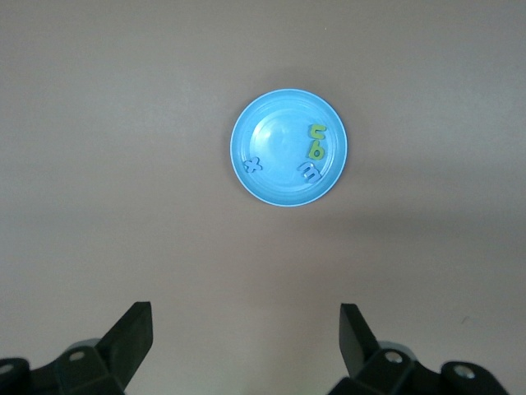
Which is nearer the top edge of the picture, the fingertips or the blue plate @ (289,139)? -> The blue plate @ (289,139).
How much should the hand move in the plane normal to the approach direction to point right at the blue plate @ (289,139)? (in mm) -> Right: 52mm, then up: 135mm.
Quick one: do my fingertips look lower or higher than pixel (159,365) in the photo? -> Higher.
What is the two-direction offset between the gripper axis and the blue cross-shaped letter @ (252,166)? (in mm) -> Left: 13mm, then up: 87mm.
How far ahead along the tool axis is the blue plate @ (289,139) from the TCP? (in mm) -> Roughly 409mm.
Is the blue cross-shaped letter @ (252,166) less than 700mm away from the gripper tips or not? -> Yes.
